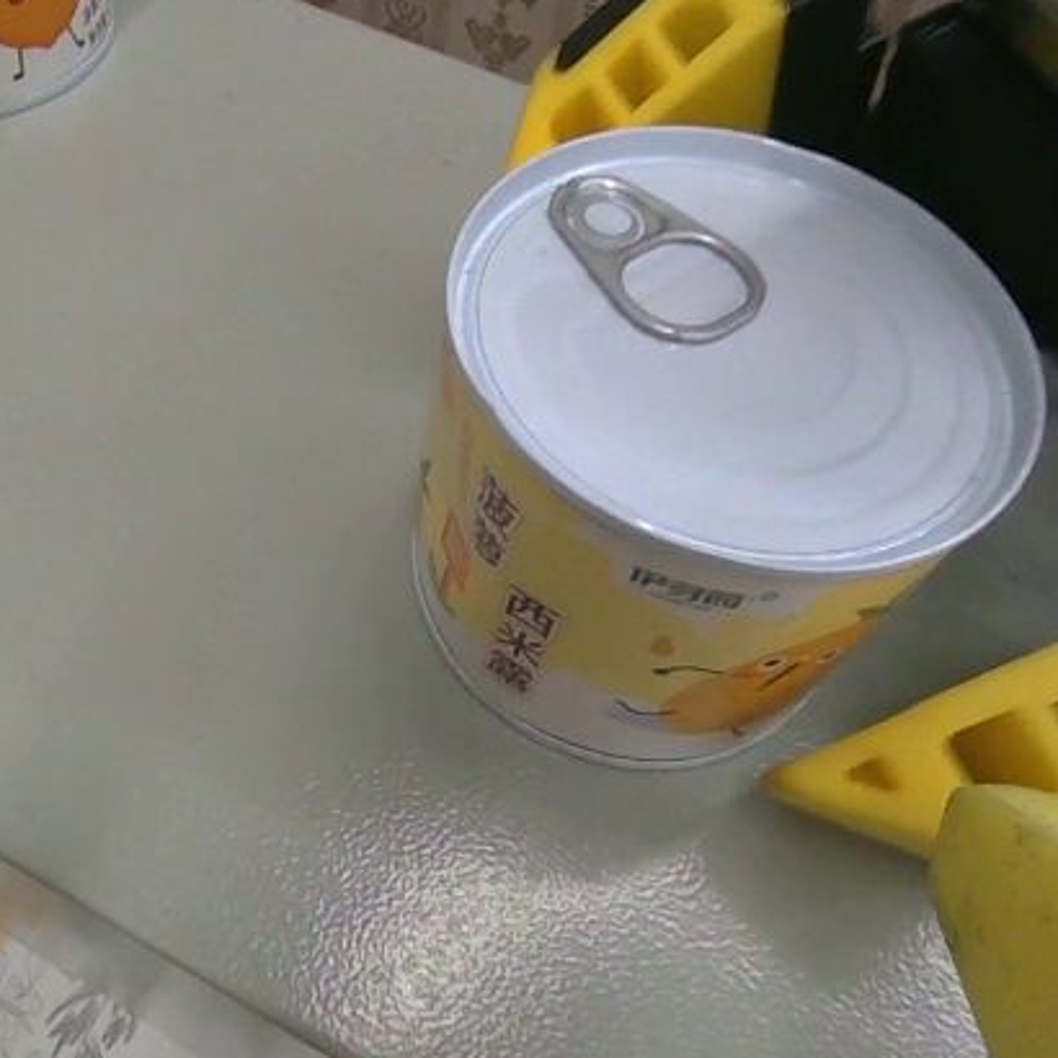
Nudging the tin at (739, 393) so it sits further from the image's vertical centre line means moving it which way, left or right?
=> Right
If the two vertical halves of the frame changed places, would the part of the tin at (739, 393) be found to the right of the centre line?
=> No
